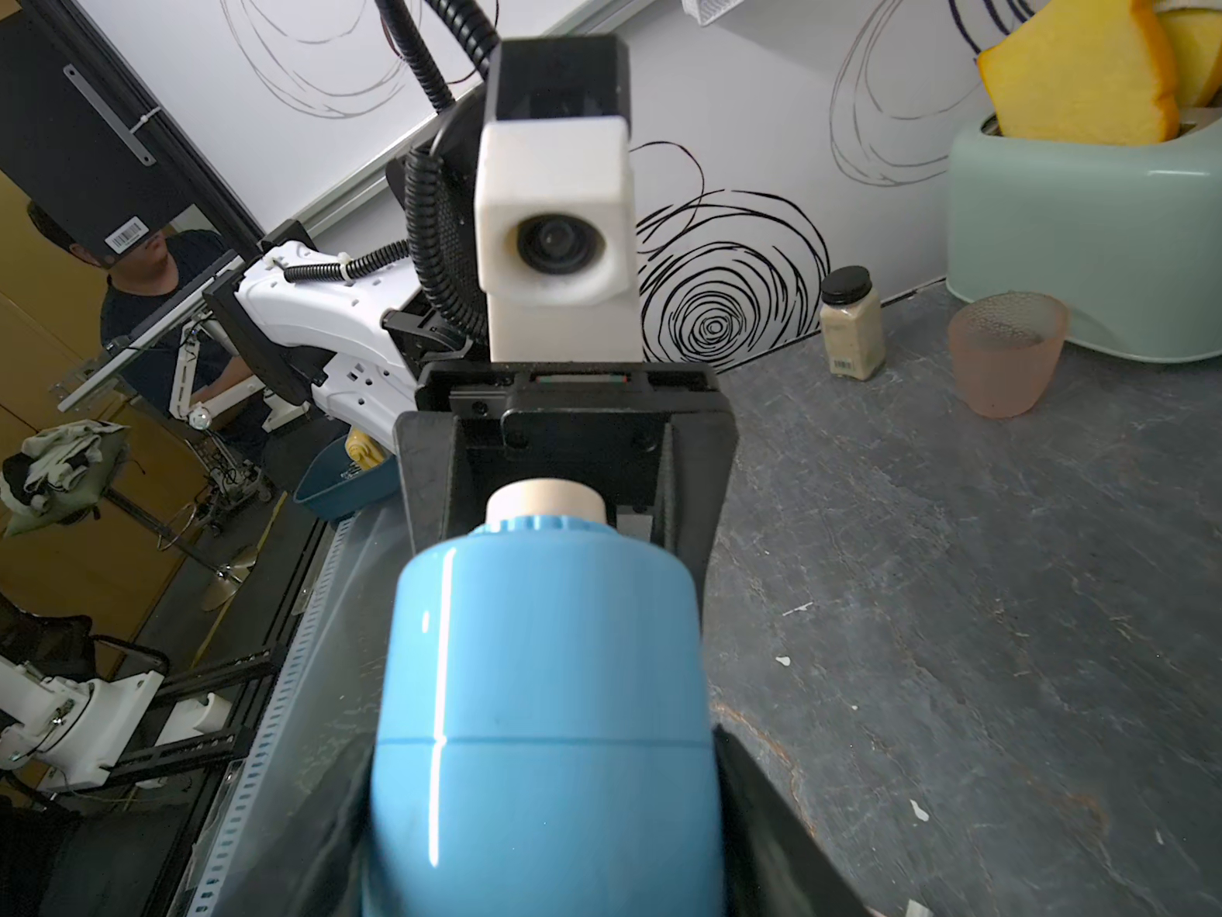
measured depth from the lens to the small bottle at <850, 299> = 19.7 inches
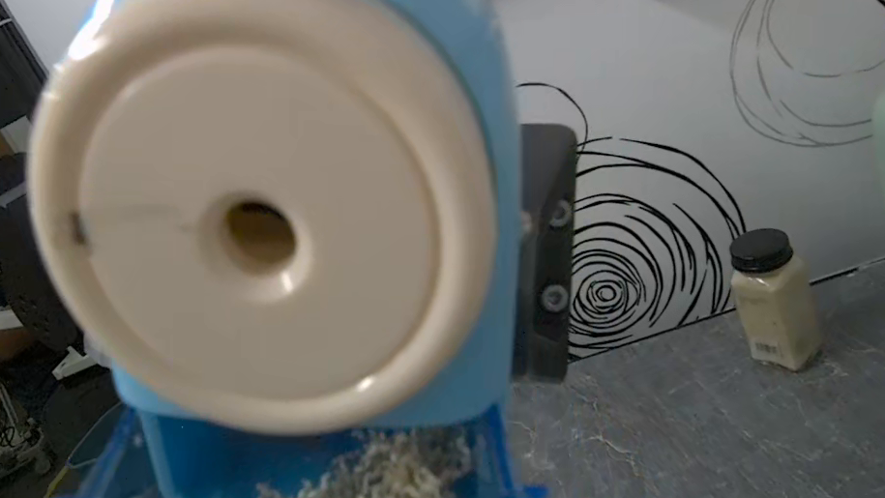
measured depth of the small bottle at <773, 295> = 20.1 inches
